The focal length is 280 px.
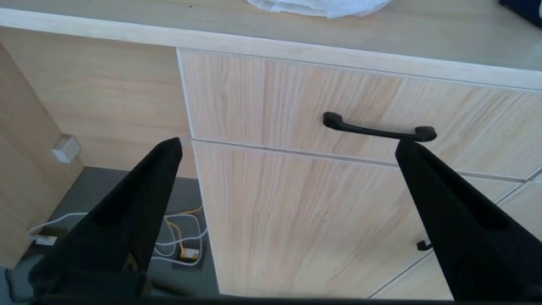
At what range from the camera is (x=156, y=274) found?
41.78 inches

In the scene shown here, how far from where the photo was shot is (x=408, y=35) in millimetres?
287

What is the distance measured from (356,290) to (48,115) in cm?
125.4

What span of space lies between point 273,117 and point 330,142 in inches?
3.35

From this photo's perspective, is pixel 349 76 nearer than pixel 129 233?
No

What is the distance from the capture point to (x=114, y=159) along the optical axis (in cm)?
125.9

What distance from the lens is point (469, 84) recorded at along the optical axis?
0.934 feet

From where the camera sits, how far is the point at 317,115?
13.32 inches

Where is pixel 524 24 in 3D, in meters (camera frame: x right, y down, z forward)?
(0.286, -0.149, 0.310)

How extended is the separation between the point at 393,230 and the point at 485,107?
286 mm

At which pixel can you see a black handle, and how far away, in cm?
(378, 132), 32.4 cm

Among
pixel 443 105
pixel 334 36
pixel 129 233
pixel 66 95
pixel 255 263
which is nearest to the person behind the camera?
pixel 129 233

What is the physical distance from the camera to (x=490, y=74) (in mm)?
272

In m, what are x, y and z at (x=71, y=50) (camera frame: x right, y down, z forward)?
(-0.624, -0.338, 0.864)

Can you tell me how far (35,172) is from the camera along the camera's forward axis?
104.1 cm

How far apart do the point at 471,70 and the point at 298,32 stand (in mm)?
175

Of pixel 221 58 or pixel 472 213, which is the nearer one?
pixel 472 213

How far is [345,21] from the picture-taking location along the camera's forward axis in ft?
0.961
